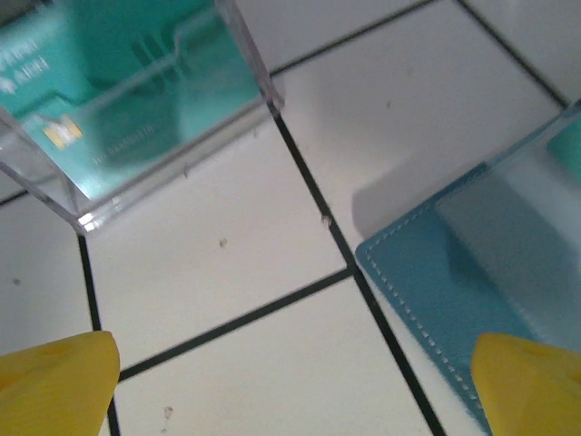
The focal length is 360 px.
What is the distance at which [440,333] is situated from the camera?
108 millimetres

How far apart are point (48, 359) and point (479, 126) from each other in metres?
0.155

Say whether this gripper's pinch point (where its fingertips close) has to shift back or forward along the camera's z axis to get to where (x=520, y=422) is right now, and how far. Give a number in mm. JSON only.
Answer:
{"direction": "back", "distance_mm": 18}

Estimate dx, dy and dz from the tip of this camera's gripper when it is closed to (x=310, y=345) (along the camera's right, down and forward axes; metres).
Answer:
(0.006, 0.008, 0.028)

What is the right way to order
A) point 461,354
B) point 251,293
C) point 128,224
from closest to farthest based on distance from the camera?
point 461,354 → point 251,293 → point 128,224

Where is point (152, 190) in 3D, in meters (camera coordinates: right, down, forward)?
(-0.059, -0.013, 0.156)

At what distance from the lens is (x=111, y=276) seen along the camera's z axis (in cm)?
14.6

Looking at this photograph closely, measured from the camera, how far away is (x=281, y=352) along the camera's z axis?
0.401ft

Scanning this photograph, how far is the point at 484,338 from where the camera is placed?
3.50 inches

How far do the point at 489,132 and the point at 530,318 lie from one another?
2.80 inches

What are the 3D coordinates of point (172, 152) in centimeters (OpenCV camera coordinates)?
(-4.9, -2.8, 15.0)

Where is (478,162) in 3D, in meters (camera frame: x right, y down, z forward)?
(0.071, -0.022, 0.134)

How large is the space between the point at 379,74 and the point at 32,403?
0.522ft

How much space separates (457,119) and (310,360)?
0.353ft

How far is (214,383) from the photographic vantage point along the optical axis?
123 mm

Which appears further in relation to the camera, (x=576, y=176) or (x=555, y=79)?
(x=555, y=79)

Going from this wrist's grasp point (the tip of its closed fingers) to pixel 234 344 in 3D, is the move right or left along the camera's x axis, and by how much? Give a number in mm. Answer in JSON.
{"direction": "left", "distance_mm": 20}

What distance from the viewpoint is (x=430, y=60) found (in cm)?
15.4

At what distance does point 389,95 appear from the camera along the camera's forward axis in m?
0.152

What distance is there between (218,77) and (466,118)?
100mm

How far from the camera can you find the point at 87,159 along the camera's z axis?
14.1 cm

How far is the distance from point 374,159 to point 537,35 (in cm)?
8.8

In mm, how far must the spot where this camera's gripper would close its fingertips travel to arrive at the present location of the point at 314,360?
30

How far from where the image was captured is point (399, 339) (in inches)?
4.60

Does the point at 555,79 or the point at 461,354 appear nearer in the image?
the point at 461,354

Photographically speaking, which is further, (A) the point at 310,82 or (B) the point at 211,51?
(A) the point at 310,82

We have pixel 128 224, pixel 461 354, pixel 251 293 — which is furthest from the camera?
pixel 128 224
